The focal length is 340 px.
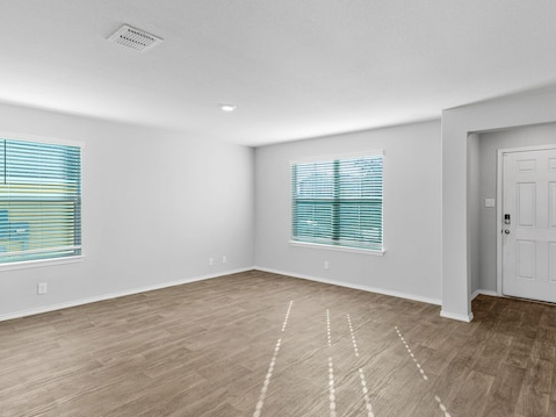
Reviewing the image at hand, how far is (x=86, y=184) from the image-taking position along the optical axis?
4750 mm

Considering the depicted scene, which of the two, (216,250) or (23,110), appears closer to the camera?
(23,110)

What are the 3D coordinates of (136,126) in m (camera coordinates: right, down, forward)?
(-2.04, -1.21, 5.13)

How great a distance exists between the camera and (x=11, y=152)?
418 centimetres

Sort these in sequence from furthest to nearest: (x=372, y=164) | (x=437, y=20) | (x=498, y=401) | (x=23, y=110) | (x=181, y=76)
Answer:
1. (x=372, y=164)
2. (x=23, y=110)
3. (x=181, y=76)
4. (x=498, y=401)
5. (x=437, y=20)

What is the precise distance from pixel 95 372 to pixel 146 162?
3.19 meters

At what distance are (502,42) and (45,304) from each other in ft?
17.7

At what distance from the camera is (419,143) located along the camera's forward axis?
15.1ft

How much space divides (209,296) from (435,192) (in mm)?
3457

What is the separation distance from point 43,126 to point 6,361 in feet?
8.78

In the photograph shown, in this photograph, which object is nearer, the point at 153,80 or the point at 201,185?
the point at 153,80

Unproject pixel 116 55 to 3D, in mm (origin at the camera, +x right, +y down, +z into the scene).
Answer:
(-1181, -1134, 2588)

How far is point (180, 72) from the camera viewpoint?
2.91 meters

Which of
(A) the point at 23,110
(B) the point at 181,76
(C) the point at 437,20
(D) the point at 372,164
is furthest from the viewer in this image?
(D) the point at 372,164

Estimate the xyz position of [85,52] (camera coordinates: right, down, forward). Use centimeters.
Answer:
(-139, -113, 256)

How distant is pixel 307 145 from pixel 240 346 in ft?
12.1

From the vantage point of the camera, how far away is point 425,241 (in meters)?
4.58

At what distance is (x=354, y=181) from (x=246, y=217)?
2363 millimetres

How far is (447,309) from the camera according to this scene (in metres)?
3.93

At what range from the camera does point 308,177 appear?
6.06 metres

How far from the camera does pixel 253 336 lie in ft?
11.6

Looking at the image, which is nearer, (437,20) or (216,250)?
(437,20)

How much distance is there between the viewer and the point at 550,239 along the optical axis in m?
4.22
